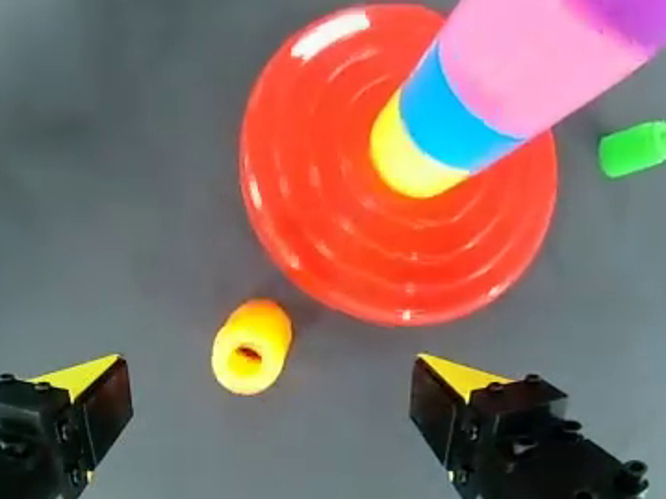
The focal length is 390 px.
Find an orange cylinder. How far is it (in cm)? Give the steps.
Pixel: (253, 347)
Endpoints: (217, 335), (286, 358)
Size in the image = sqrt((286 - 217)^2 + (358 - 335)^2) = 73 px
Real size ≈ 2.8 cm
Depth = focal length * real size / size in the image = 390 * 2.8 / 73 = 15.0 cm
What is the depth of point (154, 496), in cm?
19.1
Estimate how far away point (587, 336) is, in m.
0.185
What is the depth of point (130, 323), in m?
0.198
